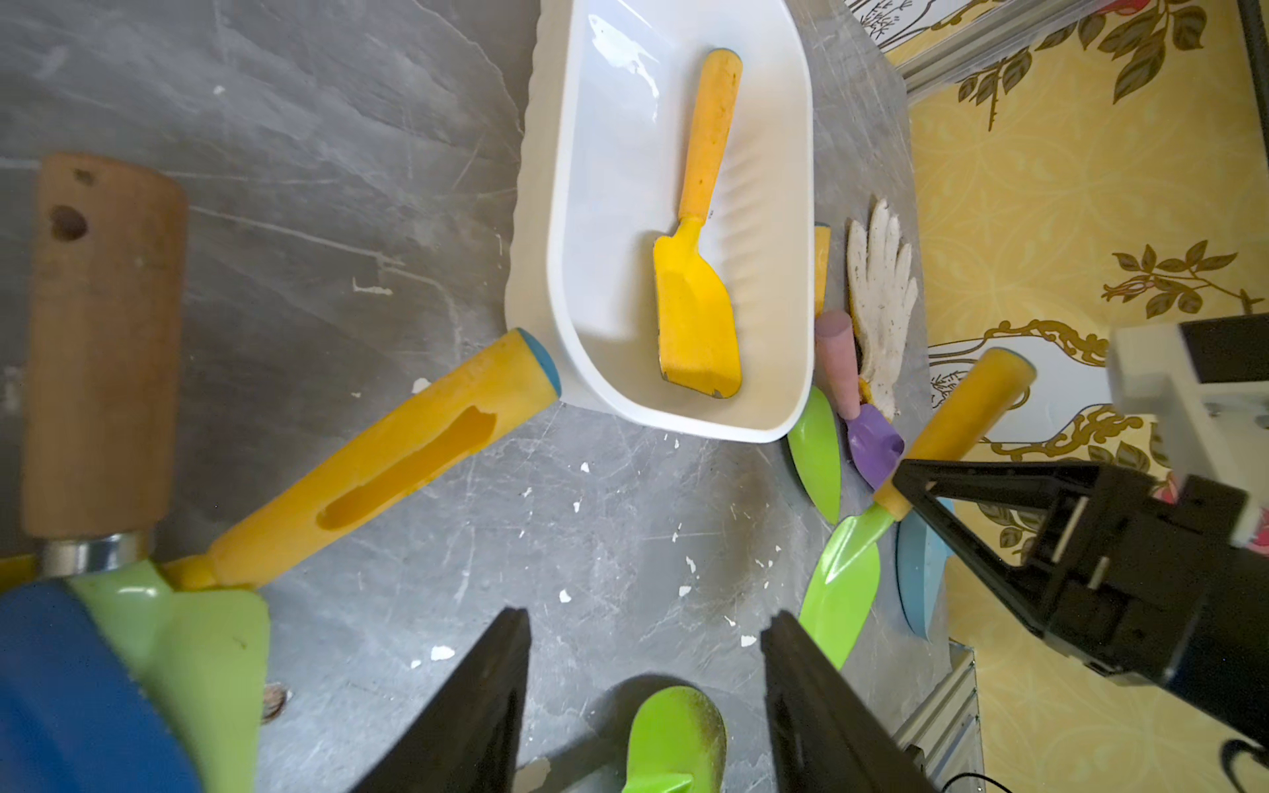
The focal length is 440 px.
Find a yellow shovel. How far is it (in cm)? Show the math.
Pixel: (694, 301)
Edge pixels: (697, 390), (698, 89)
Apparent span = sqrt((698 - 697)^2 + (390 - 89)^2) = 301 px
Physical span ≈ 17.7 cm
Distance = focal length * physical span / apparent span = 440 * 17.7 / 301 = 25.9 cm
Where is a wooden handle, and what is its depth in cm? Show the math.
Pixel: (720, 75)
Edge pixels: (692, 216), (726, 49)
Apparent span = sqrt((726 - 692)^2 + (216 - 49)^2) = 170 px
Physical span ≈ 10.1 cm
Distance = focal length * physical span / apparent span = 440 * 10.1 / 170 = 26.1 cm
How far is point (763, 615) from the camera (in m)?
0.30
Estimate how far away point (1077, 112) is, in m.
0.52
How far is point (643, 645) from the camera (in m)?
0.23
